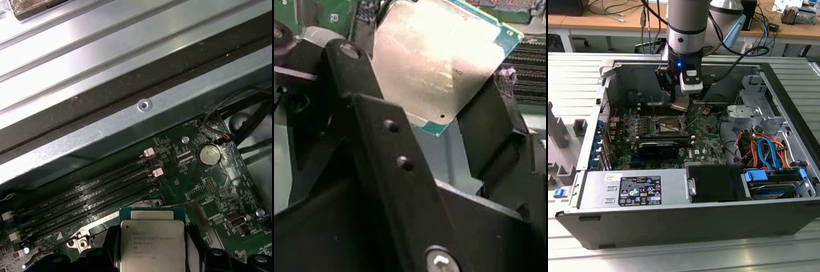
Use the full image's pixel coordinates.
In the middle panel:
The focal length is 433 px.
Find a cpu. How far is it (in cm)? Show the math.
Location: (439, 51)
Edges: (377, 26), (481, 86)
Apparent size = √((481 − 377)² + (86 − 26)²) = 120 px
Real size ≈ 4.2 cm
Depth = focal length × real size / apparent size = 433 × 4.2 / 120 = 15.2 cm
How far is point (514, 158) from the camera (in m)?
0.121
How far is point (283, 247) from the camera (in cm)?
6.4
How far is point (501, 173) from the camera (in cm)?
12.2
